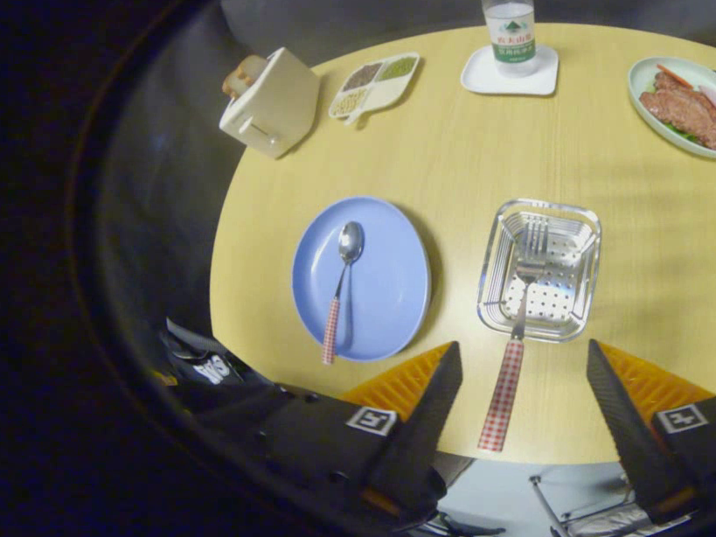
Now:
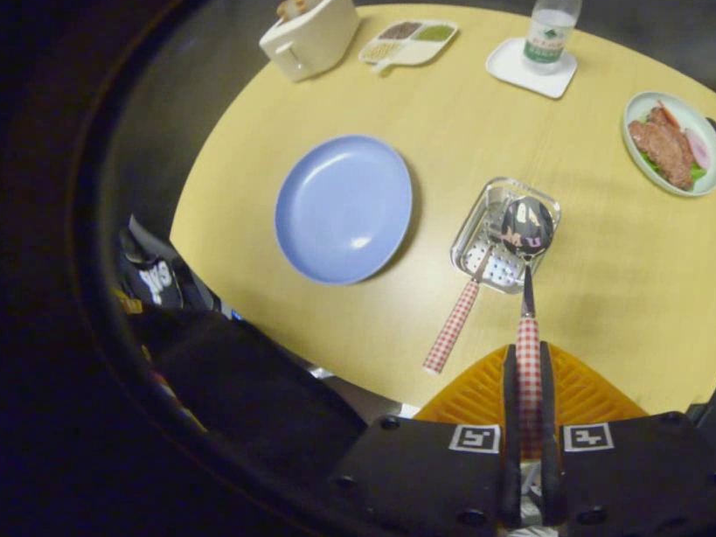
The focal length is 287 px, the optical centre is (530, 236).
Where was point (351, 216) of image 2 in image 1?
[373, 282]
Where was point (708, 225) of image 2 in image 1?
out of view
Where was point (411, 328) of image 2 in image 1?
[475, 389]
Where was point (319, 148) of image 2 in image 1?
[316, 221]
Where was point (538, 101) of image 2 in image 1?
[531, 103]
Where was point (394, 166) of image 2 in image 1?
[396, 221]
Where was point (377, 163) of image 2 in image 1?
[377, 223]
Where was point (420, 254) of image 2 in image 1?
[455, 307]
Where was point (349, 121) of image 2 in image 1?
[340, 183]
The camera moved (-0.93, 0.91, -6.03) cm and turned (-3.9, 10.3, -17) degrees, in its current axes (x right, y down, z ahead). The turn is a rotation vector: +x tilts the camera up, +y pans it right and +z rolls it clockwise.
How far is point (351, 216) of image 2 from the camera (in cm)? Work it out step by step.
Match in image 1: (373, 282)
Lens distortion: too large to triangulate
Estimated depth ≈ 32.0 cm
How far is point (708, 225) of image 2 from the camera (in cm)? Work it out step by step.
Match in image 1: out of view, so can't triangulate
Estimated depth ≈ 41.6 cm
